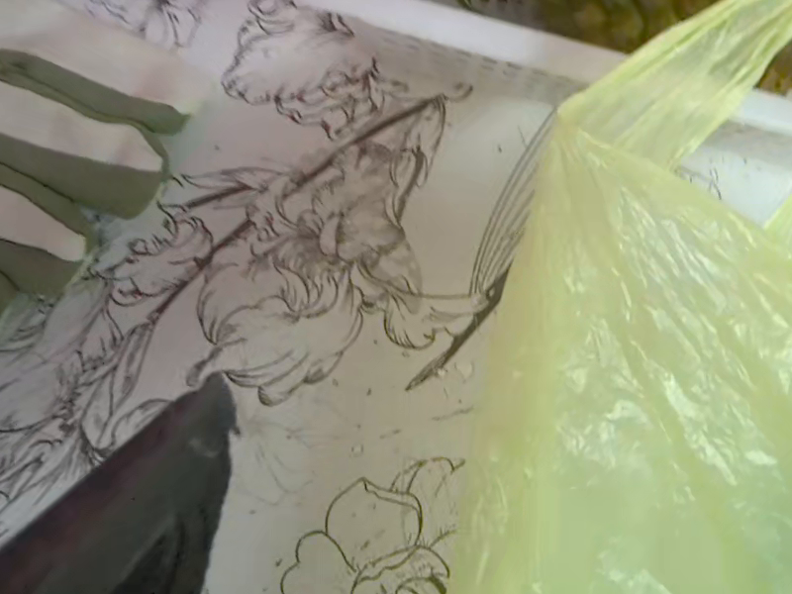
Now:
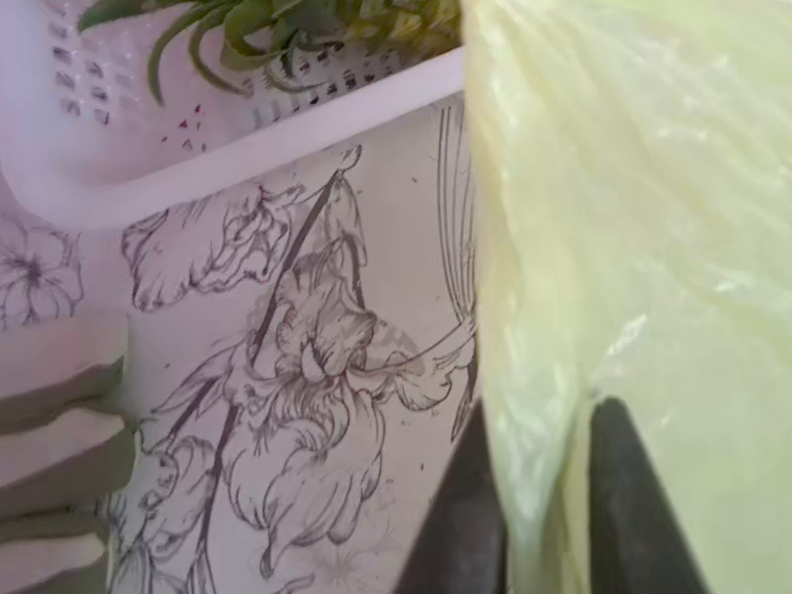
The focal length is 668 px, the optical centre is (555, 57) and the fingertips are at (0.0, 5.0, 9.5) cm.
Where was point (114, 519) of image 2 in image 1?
[102, 239]
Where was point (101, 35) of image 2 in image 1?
out of view
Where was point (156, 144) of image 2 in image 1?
out of view
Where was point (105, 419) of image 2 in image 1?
[149, 152]
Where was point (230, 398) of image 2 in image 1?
[250, 212]
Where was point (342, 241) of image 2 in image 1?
[412, 153]
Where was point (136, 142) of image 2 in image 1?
out of view
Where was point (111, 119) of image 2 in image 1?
out of view
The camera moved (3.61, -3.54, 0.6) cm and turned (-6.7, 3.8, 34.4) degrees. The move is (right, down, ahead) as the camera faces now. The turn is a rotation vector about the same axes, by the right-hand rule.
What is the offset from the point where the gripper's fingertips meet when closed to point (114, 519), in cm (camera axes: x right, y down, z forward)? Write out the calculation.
Match in image 1: (102, 239)
Lens distortion: small, but non-square pixels can throw off triangulation
Depth ≈ 26.3 cm
Right of the camera ≈ -17.4 cm
Down from the camera ≈ 17.1 cm
Offset = (right, down, depth) - fingertips = (-17.4, 17.1, 26.3) - (0.0, 5.0, 9.5) = (-17.4, 12.1, 16.8) cm
Would closing now pinch that exact spot? no
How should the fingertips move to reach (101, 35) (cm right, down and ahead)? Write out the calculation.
Match in image 1: out of view, so can't triangulate
Depth ≈ 27.0 cm
Right of the camera = (x - centre x) · depth / focal length = (101 - 555) · 27.0 / 668 = -18.4 cm
Down from the camera = (y - centre y) · depth / focal length = (35 - 57) · 27.0 / 668 = -0.9 cm
Offset = (right, down, depth) - fingertips = (-18.4, -0.9, 27.0) - (0.0, 5.0, 9.5) = (-18.4, -5.9, 17.5) cm
Would closing now pinch that exact spot? no
